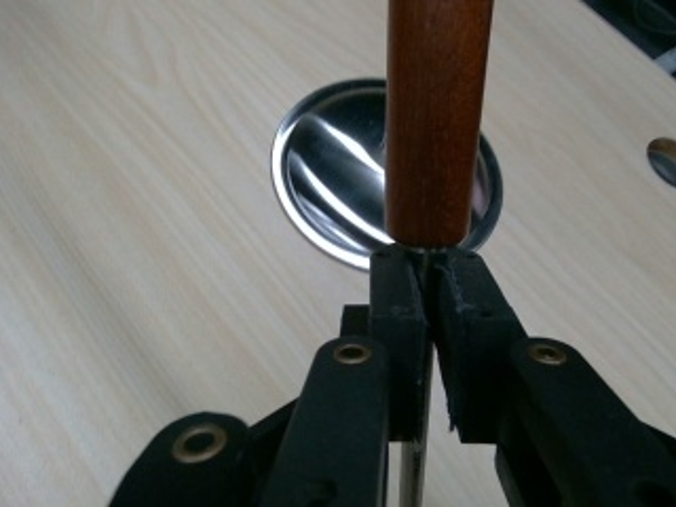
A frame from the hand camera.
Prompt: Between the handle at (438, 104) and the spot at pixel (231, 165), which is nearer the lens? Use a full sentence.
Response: Between the spot at pixel (231, 165) and the handle at (438, 104), the one closer to the camera is the handle at (438, 104).

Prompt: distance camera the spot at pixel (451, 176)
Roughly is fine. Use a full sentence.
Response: In camera coordinates, the spot at pixel (451, 176) has a depth of 9 centimeters.

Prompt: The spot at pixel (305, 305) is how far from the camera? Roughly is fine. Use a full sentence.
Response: From where the picture was taken, the spot at pixel (305, 305) is about 24 centimeters away.

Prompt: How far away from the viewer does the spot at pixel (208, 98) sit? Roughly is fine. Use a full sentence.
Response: From where the picture was taken, the spot at pixel (208, 98) is about 30 centimeters away.

